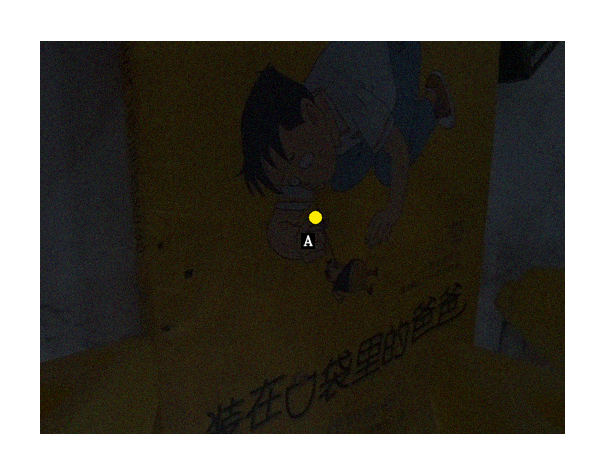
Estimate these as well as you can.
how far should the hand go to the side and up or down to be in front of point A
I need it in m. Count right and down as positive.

[+0.006, -0.006]

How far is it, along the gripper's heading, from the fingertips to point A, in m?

0.056

